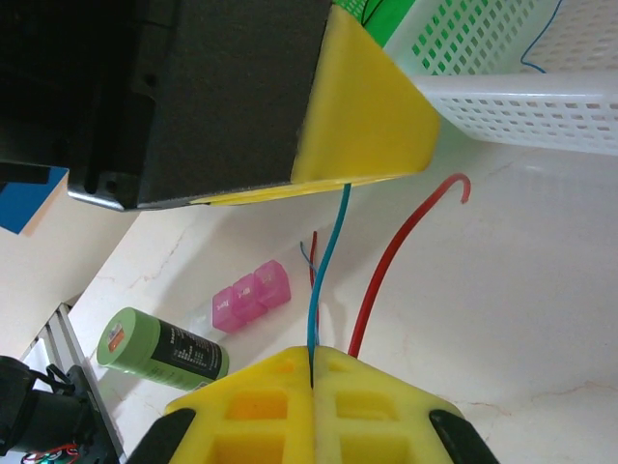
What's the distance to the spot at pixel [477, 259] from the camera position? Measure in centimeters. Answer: 27 centimeters
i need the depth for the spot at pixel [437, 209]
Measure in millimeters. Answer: 316 millimeters
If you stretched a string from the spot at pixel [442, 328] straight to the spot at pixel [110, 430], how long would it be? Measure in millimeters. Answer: 383 millimeters
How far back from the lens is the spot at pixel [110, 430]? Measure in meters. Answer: 0.42 meters
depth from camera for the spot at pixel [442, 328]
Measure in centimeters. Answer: 26 centimeters
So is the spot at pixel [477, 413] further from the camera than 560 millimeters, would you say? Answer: no
